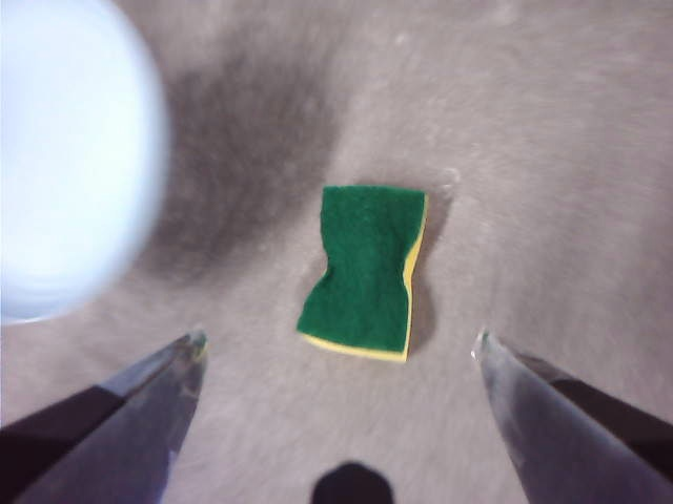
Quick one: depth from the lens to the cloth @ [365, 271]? 282 mm
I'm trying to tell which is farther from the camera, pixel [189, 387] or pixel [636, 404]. pixel [636, 404]
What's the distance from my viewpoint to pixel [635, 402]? 253 mm
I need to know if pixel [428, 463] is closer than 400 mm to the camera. yes
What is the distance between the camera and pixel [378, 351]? 270 mm
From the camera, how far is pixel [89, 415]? 84 mm
